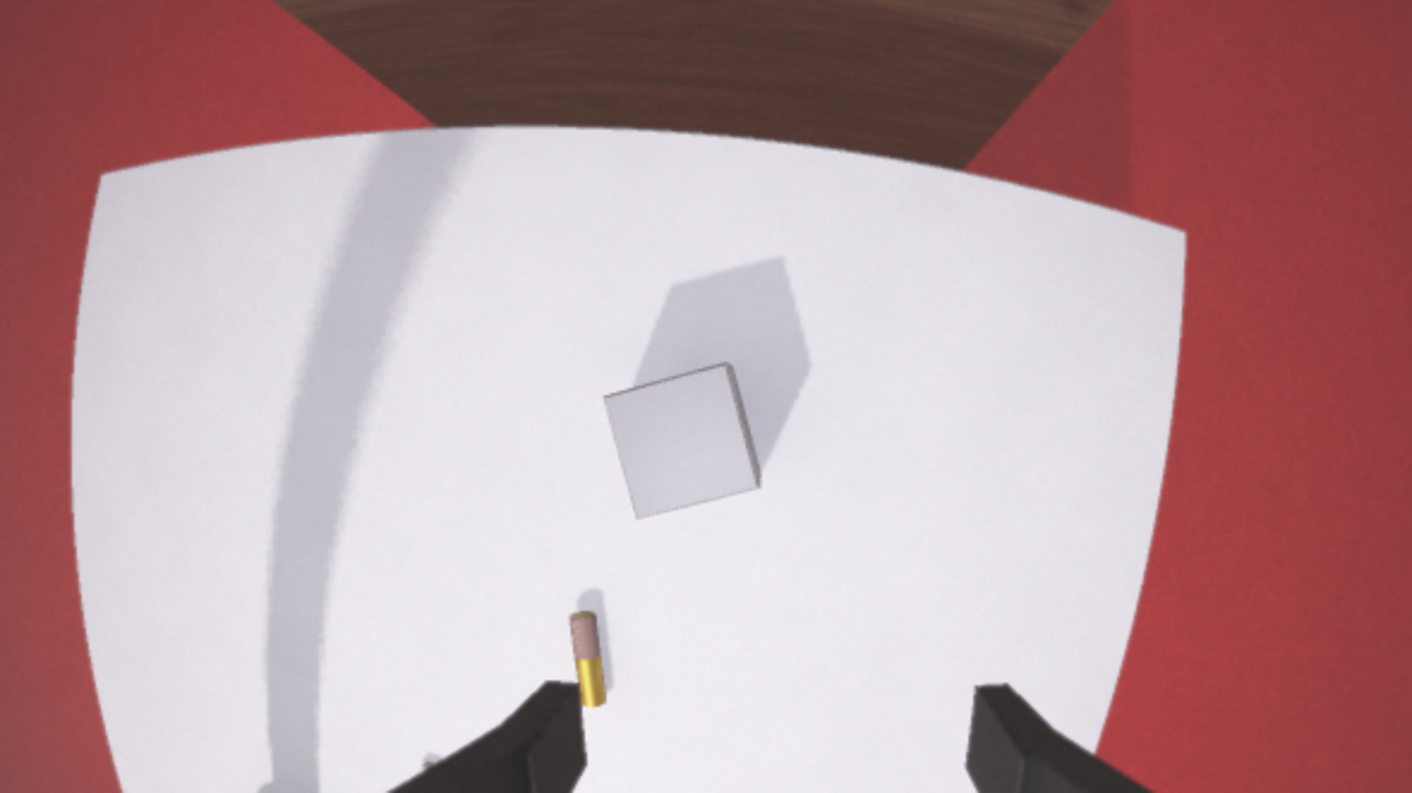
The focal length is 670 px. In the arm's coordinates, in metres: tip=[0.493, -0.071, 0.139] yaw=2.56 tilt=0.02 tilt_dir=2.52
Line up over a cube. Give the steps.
Cube: at (684, 442)
Spot straight below the gripper: (770, 528)
Offset right in the image ≈ -0.036 m
Offset up in the image ≈ 0.047 m
Image right, in the arm's axes = (cos(yaw), sin(yaw)) = (cos(2.56), sin(2.56)) = (-0.836, 0.549)
Image up, in the arm's axes = (-sin(yaw), cos(yaw)) = (-0.549, -0.836)
Move = offset right × image right + offset up × image up = -0.036 × (-0.836, 0.549) + 0.047 × (-0.549, -0.836) = (0.004, -0.059) m
New position = tip + move = (0.493, -0.071) + (0.004, -0.059) = (0.497, -0.130) m
Length of the move = √(0.004² + (-0.059)²) = 0.059 m
Lined up before moving (within 0.02 m)? 0.059 ≥ 0.02, so no
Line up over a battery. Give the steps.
Battery: at (588, 657)
Spot straight below the gripper: (770, 528)
Offset right in the image ≈ -0.093 m
Offset up in the image ≈ -0.066 m
Image right, in the arm's axes = (cos(yaw), sin(yaw)) = (cos(2.56), sin(2.56)) = (-0.836, 0.549)
Image up, in the arm's axes = (-sin(yaw), cos(yaw)) = (-0.549, -0.836)
Move = offset right × image right + offset up × image up = -0.093 × (-0.836, 0.549) + (-0.066) × (-0.549, -0.836) = (0.114, 0.004) m
New position = tip + move = (0.493, -0.071) + (0.114, 0.004) = (0.607, -0.067) m
Length of the move = √(0.114² + 0.004²) = 0.114 m
Lined up before moving (within 0.02 m)? 0.114 ≥ 0.02, so no
